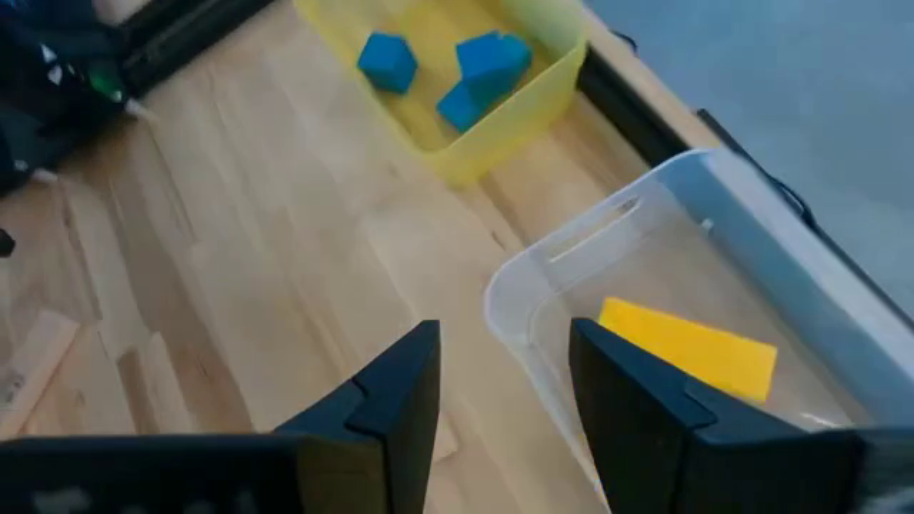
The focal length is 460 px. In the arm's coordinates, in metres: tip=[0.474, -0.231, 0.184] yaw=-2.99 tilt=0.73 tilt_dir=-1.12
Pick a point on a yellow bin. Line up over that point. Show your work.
Yellow bin: pixel (436, 22)
Spot straight below the gripper: (559, 384)
Gap right in the image ≈ -0.081 m
Gap up in the image ≈ 0.289 m
Image right, in the arm's axes = (cos(yaw), sin(yaw)) = (cos(-2.99), sin(-2.99)) = (-0.989, -0.151)
Image up, in the arm's axes = (-sin(yaw), cos(yaw)) = (0.151, -0.989)
Move = gap right × image right + gap up × image up = -0.081 × (-0.989, -0.151) + 0.289 × (0.151, -0.989) = (0.124, -0.274) m
Goal = tip + move = (0.474, -0.231) + (0.124, -0.274) = (0.598, -0.505) m
Distance to move = √(0.124² + (-0.274)²) = 0.301 m
Already lined up (within 0.02 m)? 0.301 ≥ 0.02, so no
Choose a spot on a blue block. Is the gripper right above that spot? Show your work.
Blue block: pixel (389, 64)
Spot straight below the gripper: (559, 384)
Gap right in the image ≈ -0.106 m
Gap up in the image ≈ 0.223 m
Image right, in the arm's axes = (cos(yaw), sin(yaw)) = (cos(-2.99), sin(-2.99)) = (-0.989, -0.151)
Image up, in the arm's axes = (-sin(yaw), cos(yaw)) = (0.151, -0.989)
Move = gap right × image right + gap up × image up = -0.106 × (-0.989, -0.151) + 0.223 × (0.151, -0.989) = (0.139, -0.205) m
Goal = tip + move = (0.474, -0.231) + (0.139, -0.205) = (0.613, -0.436) m
Distance to move = √(0.139² + (-0.205)²) = 0.248 m
Lined up (within 0.02 m)? 0.248 ≥ 0.02, so no
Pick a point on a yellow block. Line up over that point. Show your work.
Yellow block: pixel (721, 357)
Spot straight below the gripper: (559, 384)
Gap right in the image ≈ 0.087 m
Gap up in the image ≈ 0.011 m
Image right, in the arm's axes = (cos(yaw), sin(yaw)) = (cos(-2.99), sin(-2.99)) = (-0.989, -0.151)
Image up, in the arm's axes = (-sin(yaw), cos(yaw)) = (0.151, -0.989)
Move = gap right × image right + gap up × image up = 0.087 × (-0.989, -0.151) + 0.011 × (0.151, -0.989) = (-0.084, -0.024) m
Goal = tip + move = (0.474, -0.231) + (-0.084, -0.024) = (0.390, -0.255) m
Distance to move = √((-0.084)² + (-0.024)²) = 0.087 m
Already lined up (within 0.02 m)? 0.087 ≥ 0.02, so no
